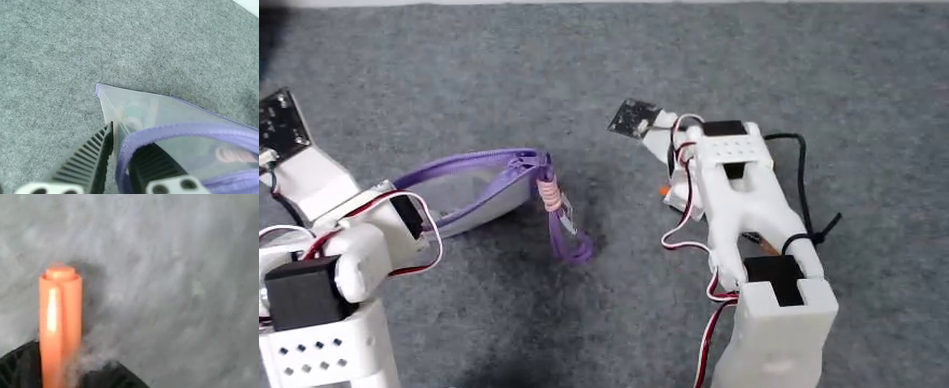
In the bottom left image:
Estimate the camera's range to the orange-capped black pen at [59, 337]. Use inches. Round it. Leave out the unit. 4
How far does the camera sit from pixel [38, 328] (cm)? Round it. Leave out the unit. 13
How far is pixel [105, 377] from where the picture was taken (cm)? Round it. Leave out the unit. 11
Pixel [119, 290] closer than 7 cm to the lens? Nope.
